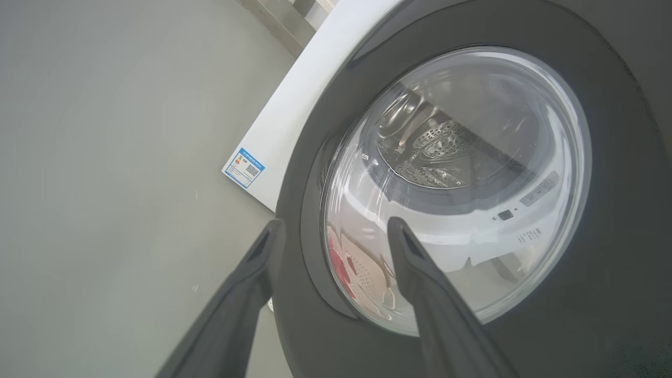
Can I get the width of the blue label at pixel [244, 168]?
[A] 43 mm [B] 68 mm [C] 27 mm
[B]
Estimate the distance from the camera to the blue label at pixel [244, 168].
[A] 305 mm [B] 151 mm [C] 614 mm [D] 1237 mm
[C]
